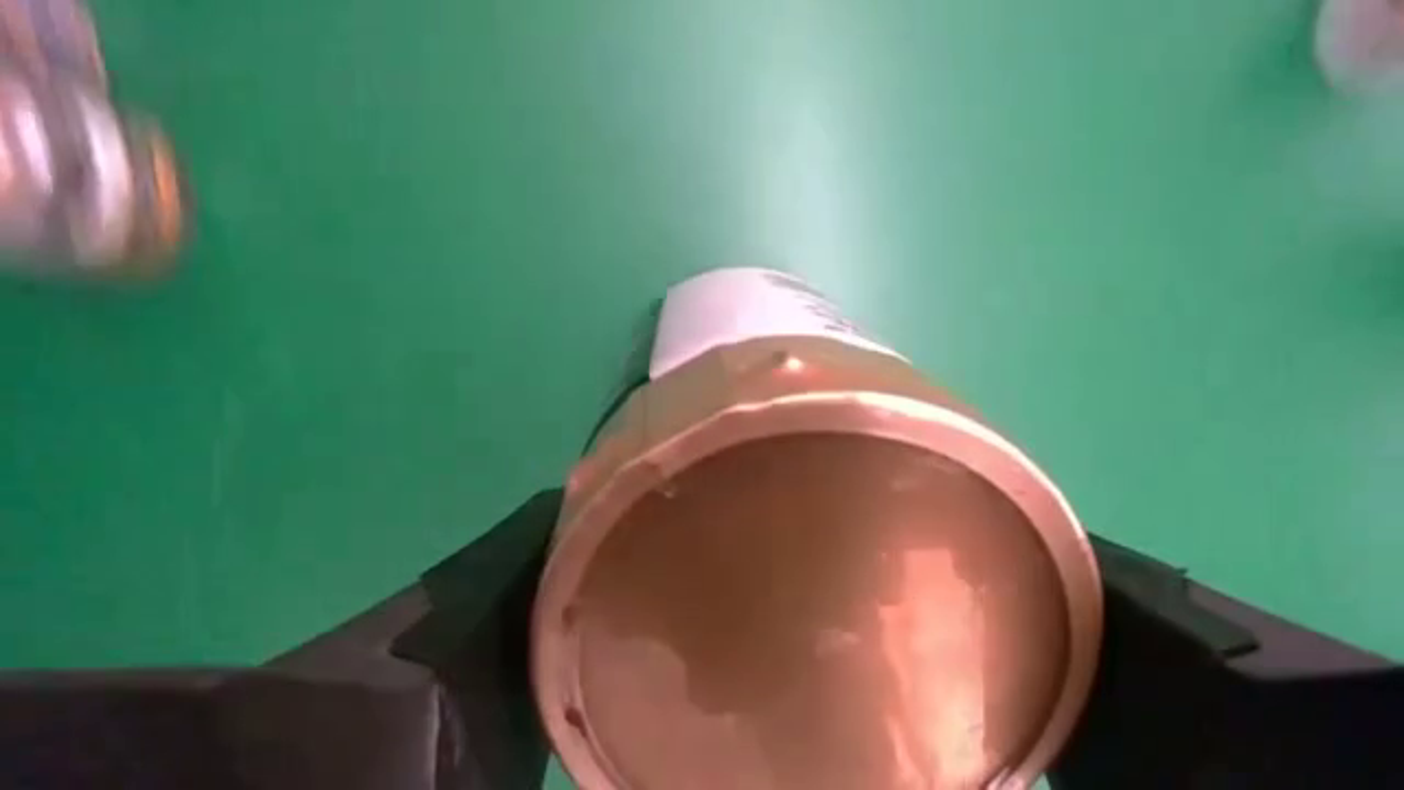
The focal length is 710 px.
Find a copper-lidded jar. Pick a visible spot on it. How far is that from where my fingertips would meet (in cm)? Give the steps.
Where the fingertips would meet: pixel (782, 520), depth ≈ 10.9 cm
Copper-lidded jar: pixel (817, 626), depth ≈ 7.1 cm
Forward = object depth − fingertip depth = 7.1 − 10.9 = -3.8 cm
Right of the fingertips ≈ 0.0 cm
Down from the fingertips ≈ 0.4 cm
Total distance = √(forward² + right² + down²) = √((-3.8)² + 0.0² + 0.4²) = 3.8 cm
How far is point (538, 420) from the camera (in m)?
0.230
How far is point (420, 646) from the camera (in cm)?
6.1
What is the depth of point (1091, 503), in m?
0.240
